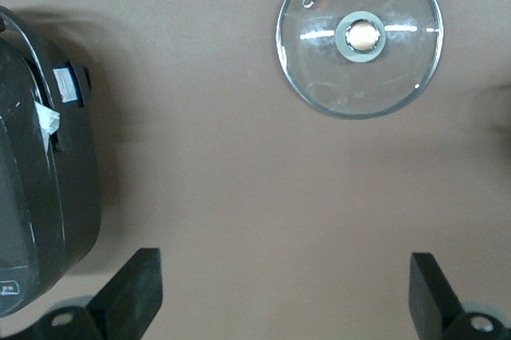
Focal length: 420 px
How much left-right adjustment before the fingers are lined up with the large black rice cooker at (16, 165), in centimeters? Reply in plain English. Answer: With respect to the gripper tips, the lateral displacement of the large black rice cooker at (16, 165) is 31.3 centimeters to the left.
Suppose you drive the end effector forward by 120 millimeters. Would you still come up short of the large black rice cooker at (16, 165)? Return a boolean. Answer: true
